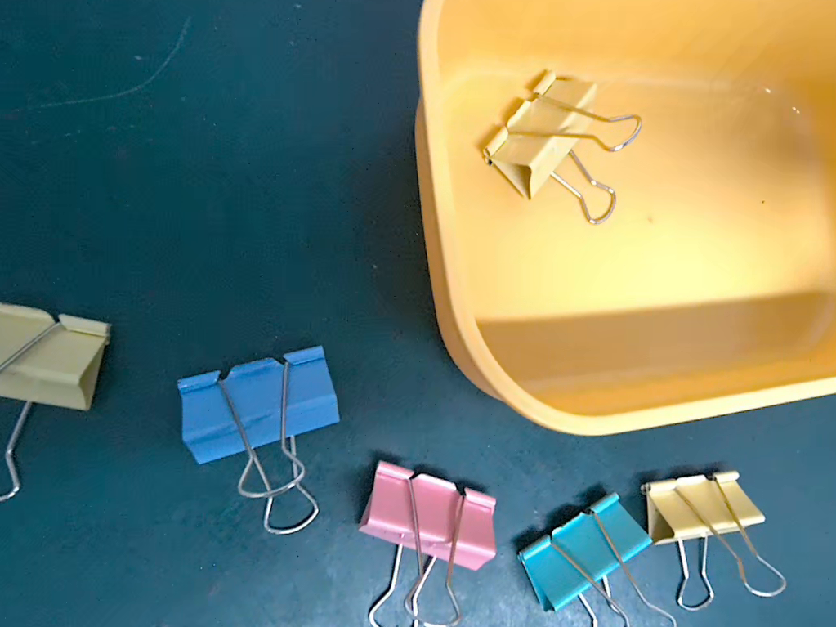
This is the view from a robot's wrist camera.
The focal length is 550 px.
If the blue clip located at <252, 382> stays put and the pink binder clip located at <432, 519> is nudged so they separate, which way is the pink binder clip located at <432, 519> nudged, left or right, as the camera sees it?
right

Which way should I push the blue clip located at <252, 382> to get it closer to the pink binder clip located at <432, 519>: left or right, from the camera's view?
right

